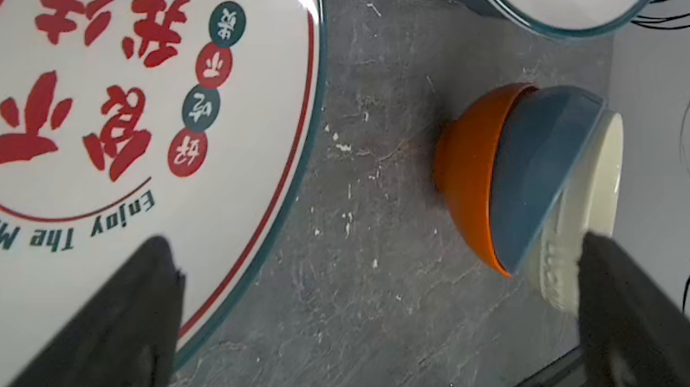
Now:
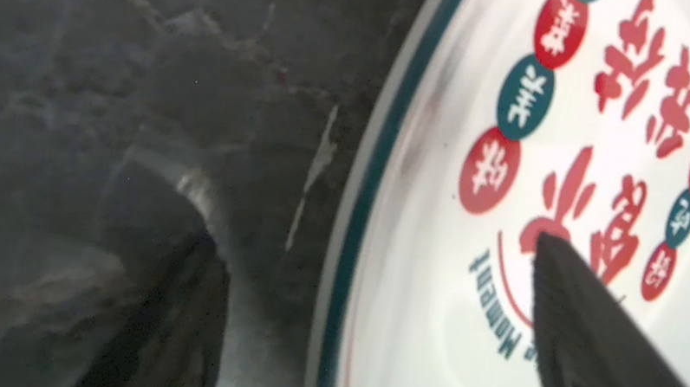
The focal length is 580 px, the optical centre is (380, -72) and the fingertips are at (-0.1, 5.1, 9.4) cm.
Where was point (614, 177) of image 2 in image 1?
[95, 89]
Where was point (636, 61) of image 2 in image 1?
[86, 0]
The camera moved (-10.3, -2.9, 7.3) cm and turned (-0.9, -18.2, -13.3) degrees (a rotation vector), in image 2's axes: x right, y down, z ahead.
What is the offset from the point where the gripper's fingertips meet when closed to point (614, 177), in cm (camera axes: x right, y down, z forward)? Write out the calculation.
Match in image 1: (95, 89)
Lens distortion: small
Without the rotation = (95, 89) rotated by (0.9, 18.2, 13.3) degrees = (274, 21)
Disparity in x = 274 − 614 = -340 px
Pixels from centre = 274 − 380 = -106 px
Depth = (focal length × move right − pixels from centre × move ahead) / disparity = (580 × (-10.3) − (-106) × 7.3) / (-340) = (-5974 − (-773.8)) / (-340) = -5200.2 / (-340) = 15.3 cm
Right of the camera ≈ 6.2 cm
Down from the camera ≈ 6.1 cm
From the fingertips = (right, down, depth) − fingertips = (6.2, 6.1, 15.3) − (-0.1, 5.1, 9.4) = (6.3, 1.0, 5.9) cm
Would closing now pinch that exact spot? no
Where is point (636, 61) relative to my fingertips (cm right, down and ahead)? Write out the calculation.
Match in image 1: (86, 0)
Lens distortion: small
Without the rotation = (86, 0) rotated by (0.9, 18.2, 13.3) degrees = (284, -58)
Disparity in x = 284 − 636 = -352 px
Pixels from centre = 284 − 380 = -96 px
Depth = (focal length × move right − pixels from centre × move ahead) / disparity = (580 × (-10.3) − (-96) × 7.3) / (-352) = (-5974 − (-700.8)) / (-352) = -5273.2 / (-352) = 15.0 cm
Right of the camera ≈ 6.6 cm
Down from the camera ≈ 3.2 cm
From the fingertips = (right, down, depth) − fingertips = (6.6, 3.2, 15.0) − (-0.1, 5.1, 9.4) = (6.7, -1.9, 5.6) cm
Would closing now pinch that exact spot? no
